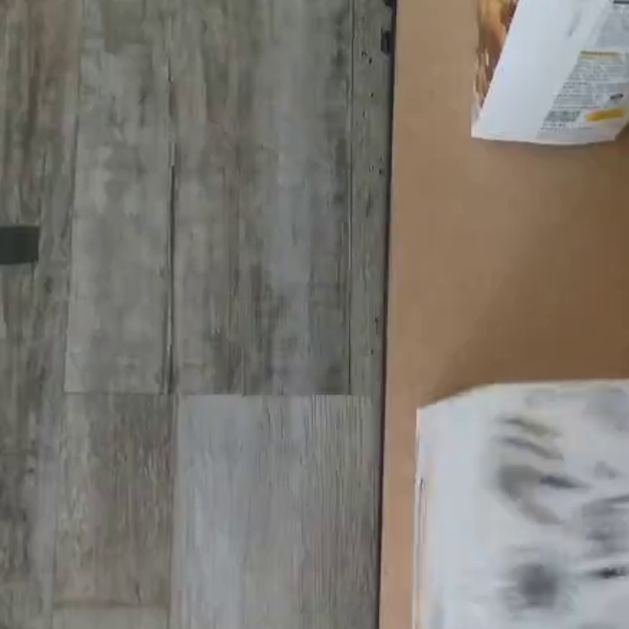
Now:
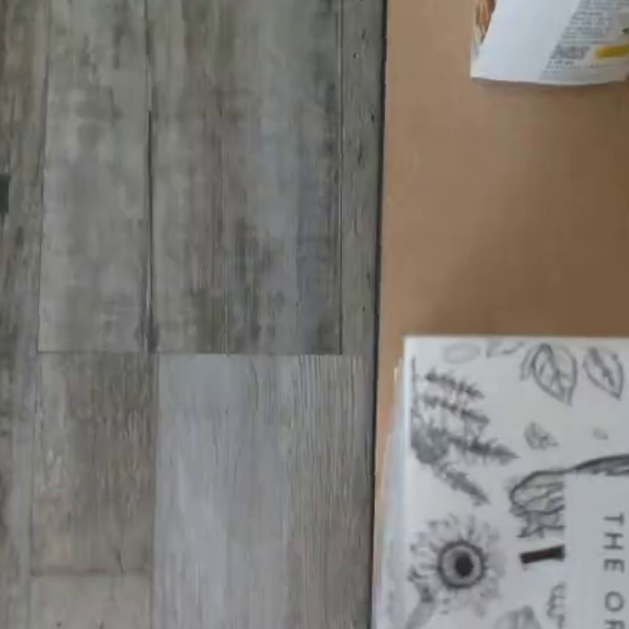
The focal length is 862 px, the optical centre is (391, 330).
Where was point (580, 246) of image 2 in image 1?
[576, 293]
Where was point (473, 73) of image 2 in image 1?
[473, 134]
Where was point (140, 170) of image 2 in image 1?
[162, 221]
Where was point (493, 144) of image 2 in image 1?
[493, 198]
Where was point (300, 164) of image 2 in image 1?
[313, 215]
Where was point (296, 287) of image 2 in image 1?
[308, 331]
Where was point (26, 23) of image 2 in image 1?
[57, 85]
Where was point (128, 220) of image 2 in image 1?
[151, 269]
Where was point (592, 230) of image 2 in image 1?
[586, 278]
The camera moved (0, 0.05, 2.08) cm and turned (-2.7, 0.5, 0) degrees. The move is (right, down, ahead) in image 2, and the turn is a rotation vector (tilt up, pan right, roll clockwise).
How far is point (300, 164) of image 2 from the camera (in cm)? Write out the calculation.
Same point in image 1: (313, 215)
Lens distortion: small
Without the rotation = (313, 215) rotated by (2.7, -0.5, 0) degrees = (305, 173)
Shift in y = 173 - 164 = 9 px, too small to triangulate
Depth by eye ≈ 39.8 cm
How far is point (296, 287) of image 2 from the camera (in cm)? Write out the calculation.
Same point in image 1: (308, 331)
Lens distortion: small
Without the rotation = (308, 331) rotated by (2.7, -0.5, 0) degrees = (300, 290)
Shift in x = 300 - 296 = 4 px, too small to triangulate
Depth by eye ≈ 39.4 cm
